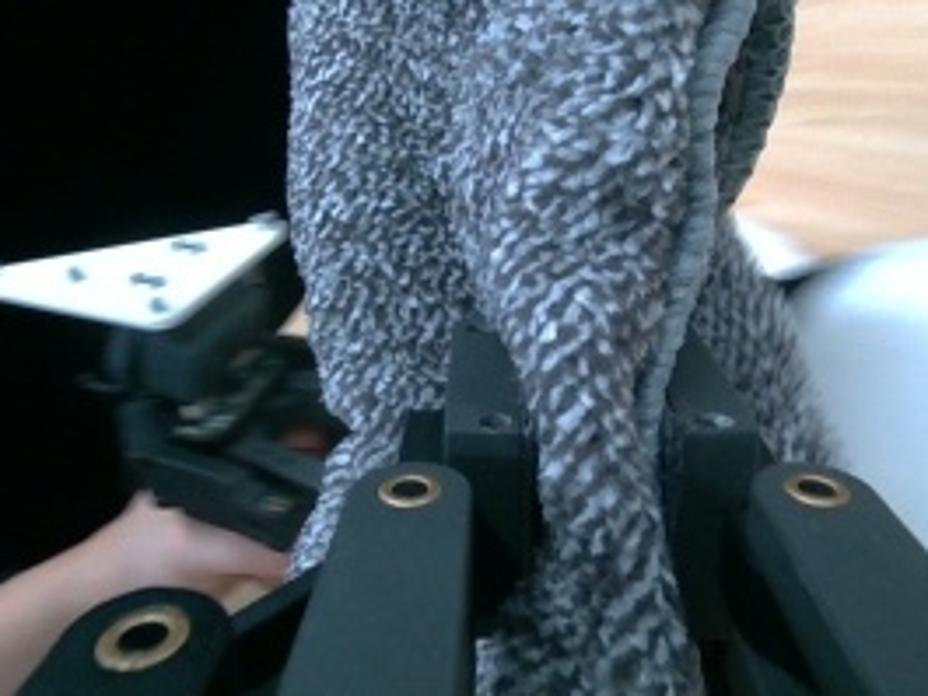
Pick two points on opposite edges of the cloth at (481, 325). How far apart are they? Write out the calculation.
Real span ≈ 7.8 cm
Endpoints: (312, 329), (784, 320)
Apparent span = √((784 − 312)² + (329 − 320)²) = 472 px
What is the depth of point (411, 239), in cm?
10.9
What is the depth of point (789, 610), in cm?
6.3
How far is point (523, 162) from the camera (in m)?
0.083
